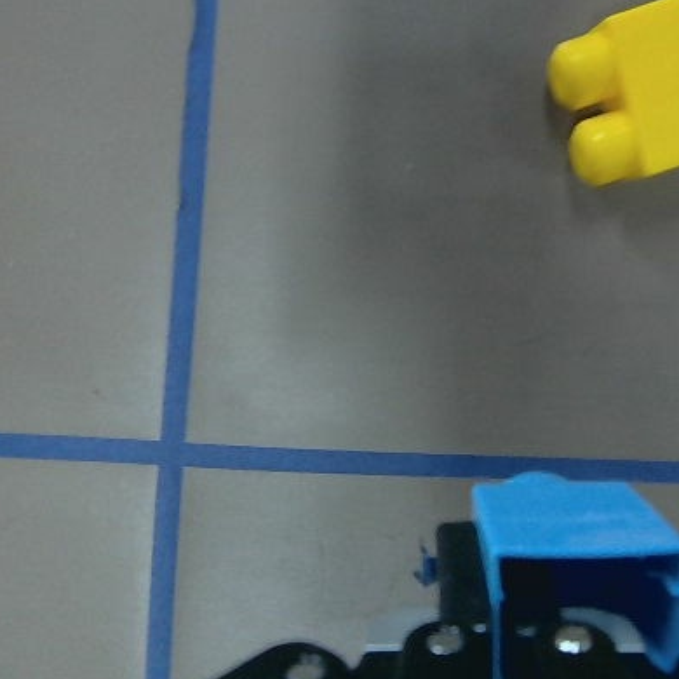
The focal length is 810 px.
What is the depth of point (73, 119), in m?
0.317
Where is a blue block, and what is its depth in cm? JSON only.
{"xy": [580, 573], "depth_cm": 13.5}
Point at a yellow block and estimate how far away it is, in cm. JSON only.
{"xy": [650, 112], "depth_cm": 31.0}
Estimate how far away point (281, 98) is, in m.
0.325
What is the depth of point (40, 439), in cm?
32.3
